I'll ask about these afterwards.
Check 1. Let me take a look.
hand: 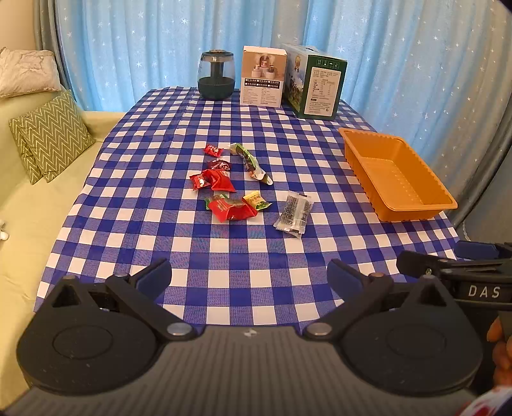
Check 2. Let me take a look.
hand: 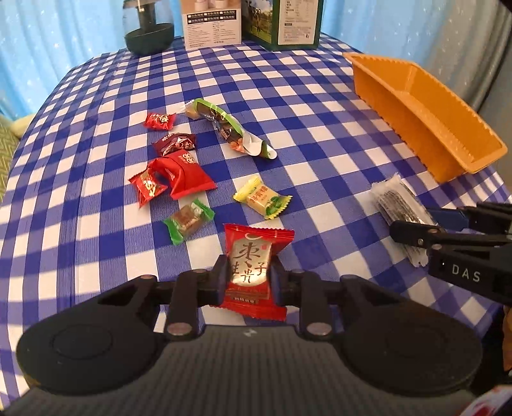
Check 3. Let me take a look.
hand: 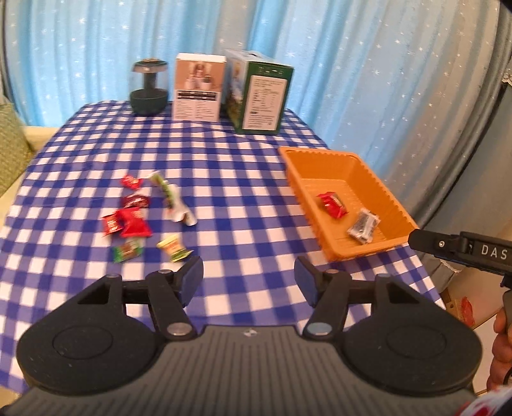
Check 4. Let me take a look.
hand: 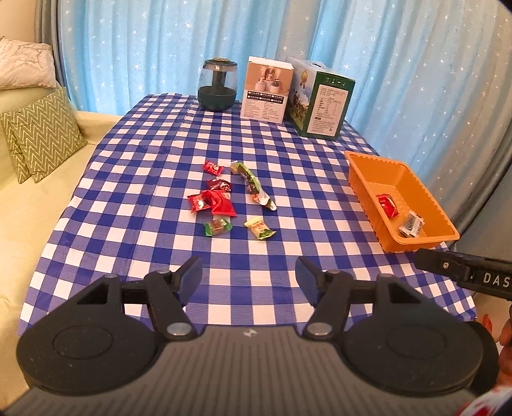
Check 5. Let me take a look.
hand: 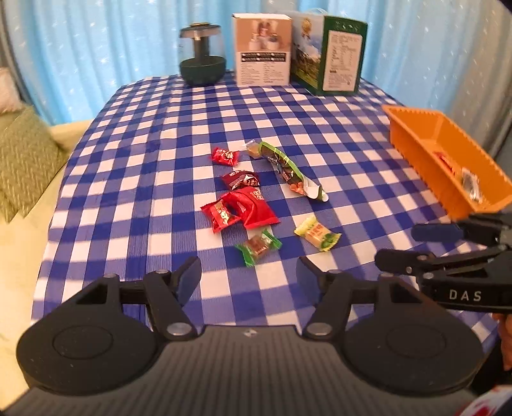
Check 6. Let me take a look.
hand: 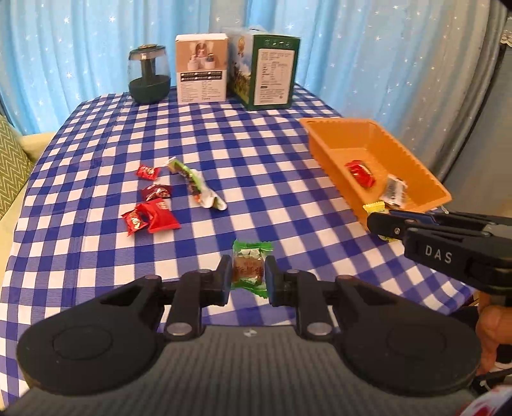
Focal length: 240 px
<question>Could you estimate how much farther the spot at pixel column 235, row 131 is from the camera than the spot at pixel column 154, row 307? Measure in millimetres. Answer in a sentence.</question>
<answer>The additional distance from the camera to the spot at pixel column 235, row 131, beyond the spot at pixel column 154, row 307, is 425 millimetres.</answer>
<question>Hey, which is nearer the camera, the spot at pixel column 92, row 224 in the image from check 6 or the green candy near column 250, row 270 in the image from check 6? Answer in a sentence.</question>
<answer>Depth-wise, of the spot at pixel column 92, row 224 in the image from check 6 and the green candy near column 250, row 270 in the image from check 6, the nearer is the green candy near column 250, row 270 in the image from check 6.</answer>
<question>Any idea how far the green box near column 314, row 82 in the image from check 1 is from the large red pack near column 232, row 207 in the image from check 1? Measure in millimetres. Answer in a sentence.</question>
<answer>The direct distance between the green box near column 314, row 82 in the image from check 1 and the large red pack near column 232, row 207 in the image from check 1 works out to 476 millimetres.</answer>
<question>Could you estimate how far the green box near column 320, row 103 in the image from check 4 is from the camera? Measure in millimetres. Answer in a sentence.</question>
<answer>The depth of the green box near column 320, row 103 in the image from check 4 is 603 millimetres.</answer>
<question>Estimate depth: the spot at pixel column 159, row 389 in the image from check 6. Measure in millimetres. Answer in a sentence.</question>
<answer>The image puts the spot at pixel column 159, row 389 in the image from check 6 at a depth of 37 millimetres.</answer>
